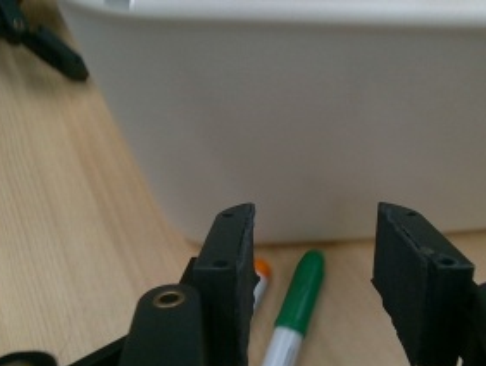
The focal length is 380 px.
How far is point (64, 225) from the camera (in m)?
0.218
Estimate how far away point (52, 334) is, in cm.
18.7
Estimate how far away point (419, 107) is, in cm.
12.1
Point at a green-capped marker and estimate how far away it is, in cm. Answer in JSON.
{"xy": [299, 302], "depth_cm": 19.0}
